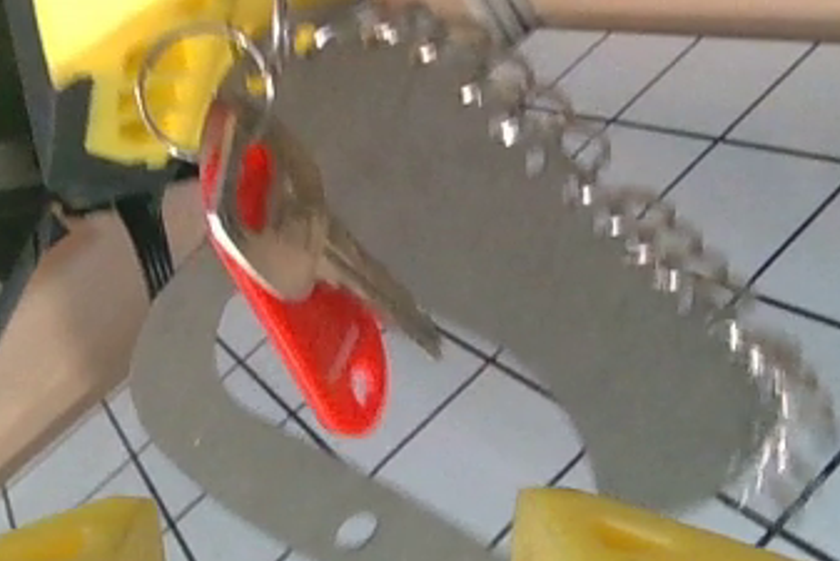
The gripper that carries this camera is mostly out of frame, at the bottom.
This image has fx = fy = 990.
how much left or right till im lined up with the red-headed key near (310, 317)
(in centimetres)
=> Seen from the wrist camera, the red-headed key near (310, 317) is offset from the fingertips by 0.3 centimetres left.
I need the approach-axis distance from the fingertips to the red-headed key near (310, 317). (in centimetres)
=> Measured along the approach axis, the fingertips are short of the red-headed key near (310, 317) by 4.5 centimetres.
